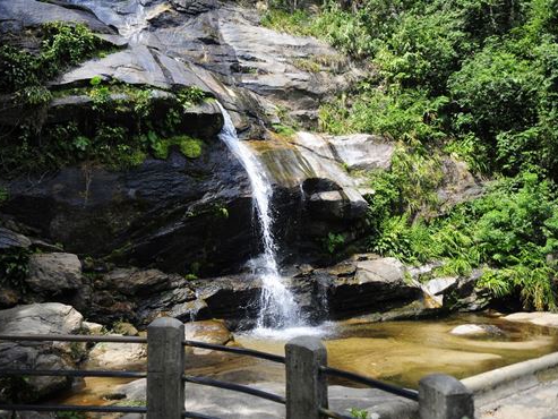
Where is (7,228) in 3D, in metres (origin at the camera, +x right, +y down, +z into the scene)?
(-5.53, 0.38, 9.66)

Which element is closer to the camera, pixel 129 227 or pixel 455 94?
pixel 129 227

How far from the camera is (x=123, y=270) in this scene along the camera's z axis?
35.3 ft

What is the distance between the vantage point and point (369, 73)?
70.6ft

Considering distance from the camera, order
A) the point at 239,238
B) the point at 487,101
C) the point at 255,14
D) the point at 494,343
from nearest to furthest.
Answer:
1. the point at 494,343
2. the point at 239,238
3. the point at 487,101
4. the point at 255,14

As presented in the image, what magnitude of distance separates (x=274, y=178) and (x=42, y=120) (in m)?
5.75

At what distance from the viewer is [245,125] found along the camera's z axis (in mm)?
14839

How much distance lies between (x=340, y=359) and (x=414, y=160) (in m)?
9.95

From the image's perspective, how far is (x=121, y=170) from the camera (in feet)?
36.8

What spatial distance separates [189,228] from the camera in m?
11.5

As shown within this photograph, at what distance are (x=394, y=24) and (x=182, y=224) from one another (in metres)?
16.1

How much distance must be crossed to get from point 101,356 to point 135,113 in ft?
19.8

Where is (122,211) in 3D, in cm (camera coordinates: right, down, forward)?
(-357, 4, 1090)

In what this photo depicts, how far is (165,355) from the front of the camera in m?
4.40

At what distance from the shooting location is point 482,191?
56.2 feet

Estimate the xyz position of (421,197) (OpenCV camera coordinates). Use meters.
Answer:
(4.87, -0.41, 16.55)

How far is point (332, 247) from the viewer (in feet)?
44.3

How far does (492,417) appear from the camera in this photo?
5533 millimetres

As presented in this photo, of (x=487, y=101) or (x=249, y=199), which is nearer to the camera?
(x=249, y=199)

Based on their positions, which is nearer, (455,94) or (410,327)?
(410,327)

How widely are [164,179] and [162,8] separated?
39.1ft

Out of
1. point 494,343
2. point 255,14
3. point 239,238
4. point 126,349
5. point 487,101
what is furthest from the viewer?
point 255,14

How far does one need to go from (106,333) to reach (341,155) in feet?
33.1
